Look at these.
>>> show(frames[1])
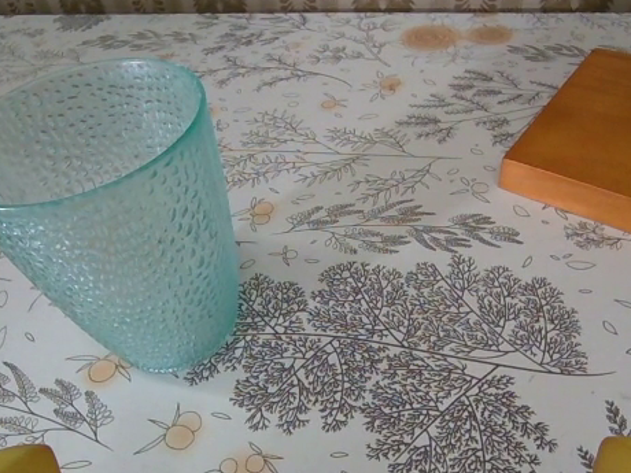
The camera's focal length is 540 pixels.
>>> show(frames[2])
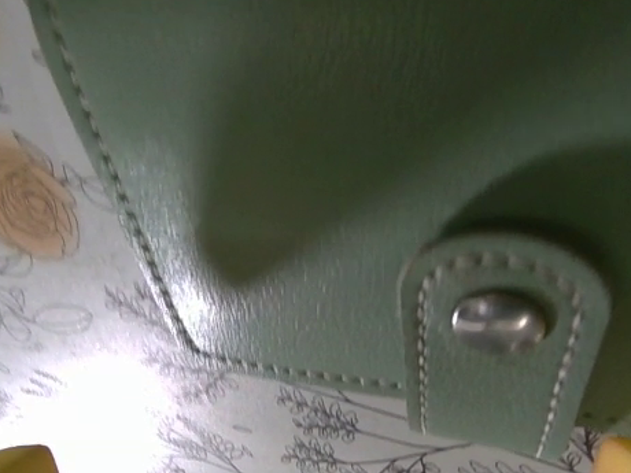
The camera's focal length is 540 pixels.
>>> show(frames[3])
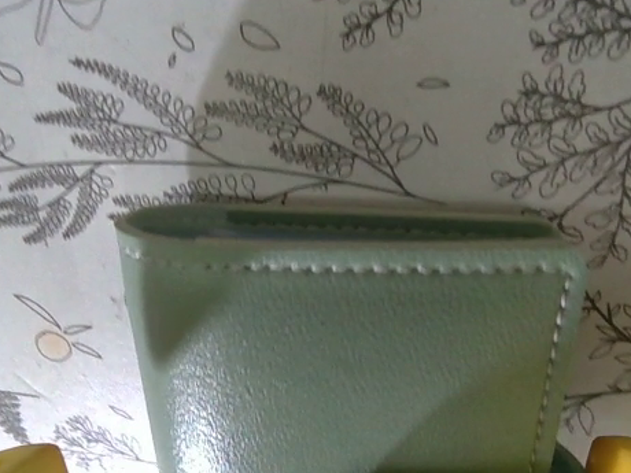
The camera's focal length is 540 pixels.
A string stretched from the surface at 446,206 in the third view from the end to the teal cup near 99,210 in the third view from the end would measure 169 millimetres.
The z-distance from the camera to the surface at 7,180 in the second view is 109 millimetres.
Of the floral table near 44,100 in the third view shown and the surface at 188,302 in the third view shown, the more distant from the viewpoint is the floral table near 44,100 in the third view shown.
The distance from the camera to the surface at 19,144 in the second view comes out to 103 millimetres.
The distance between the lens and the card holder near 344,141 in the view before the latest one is 59 millimetres.
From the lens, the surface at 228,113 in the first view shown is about 341 millimetres away.
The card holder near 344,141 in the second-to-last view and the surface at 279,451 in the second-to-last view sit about 91 millimetres from each other.
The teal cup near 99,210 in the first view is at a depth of 135 millimetres.
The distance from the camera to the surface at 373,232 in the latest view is 88 millimetres.
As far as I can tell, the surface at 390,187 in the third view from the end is 272 millimetres from the camera.
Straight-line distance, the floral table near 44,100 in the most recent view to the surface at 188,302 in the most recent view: 52 millimetres.
